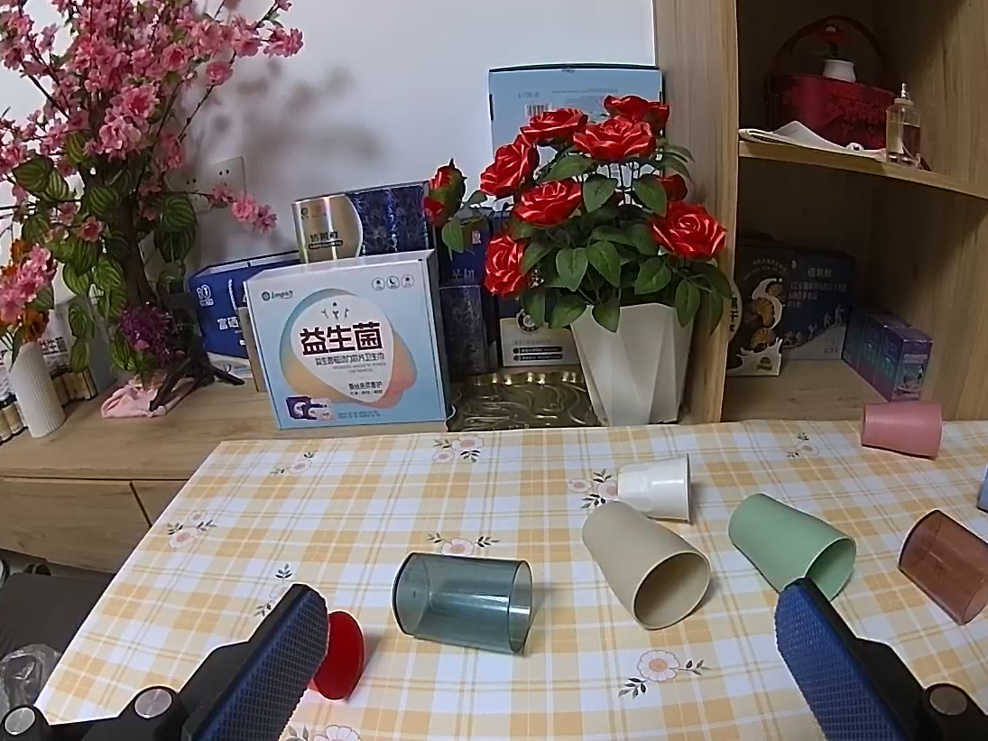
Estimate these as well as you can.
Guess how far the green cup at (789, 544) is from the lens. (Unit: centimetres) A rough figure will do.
41
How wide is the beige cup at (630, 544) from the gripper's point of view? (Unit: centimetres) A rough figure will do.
6
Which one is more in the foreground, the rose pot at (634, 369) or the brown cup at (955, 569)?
brown cup
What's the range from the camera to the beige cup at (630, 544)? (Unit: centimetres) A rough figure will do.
42
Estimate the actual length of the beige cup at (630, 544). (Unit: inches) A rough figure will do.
5
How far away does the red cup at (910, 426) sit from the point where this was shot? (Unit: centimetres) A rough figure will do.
59
